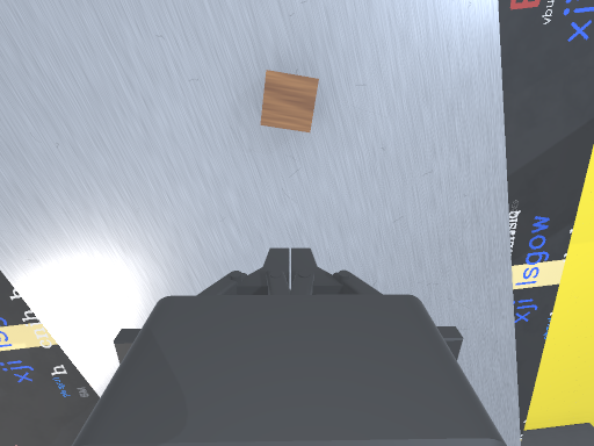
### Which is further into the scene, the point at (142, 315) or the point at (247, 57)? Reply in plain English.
It's the point at (142, 315).

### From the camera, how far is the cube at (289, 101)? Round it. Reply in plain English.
It's about 6 inches away.

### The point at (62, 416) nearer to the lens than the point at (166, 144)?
no

